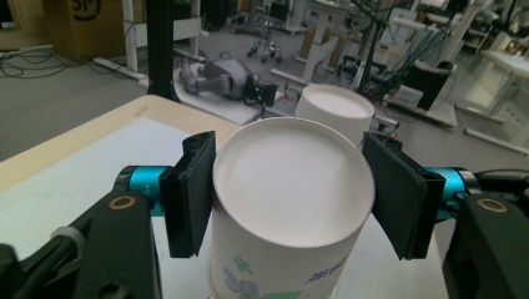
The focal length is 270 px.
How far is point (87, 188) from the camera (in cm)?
32.8
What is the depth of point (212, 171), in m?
0.095
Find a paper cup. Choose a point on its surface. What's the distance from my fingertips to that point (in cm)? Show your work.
Where the fingertips would meet: at (287, 167), depth ≈ 11.4 cm
Paper cup: at (333, 106), depth ≈ 18.5 cm
Forward = object depth - fingertip depth = 18.5 - 11.4 = 7.1 cm
Right of the fingertips ≈ 3.8 cm
Down from the fingertips ≈ -3.7 cm
Distance = sqrt(forward^2 + right^2 + down^2) = sqrt(7.1^2 + 3.8^2 + (-3.7)^2) = 8.9 cm
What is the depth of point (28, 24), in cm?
200.8
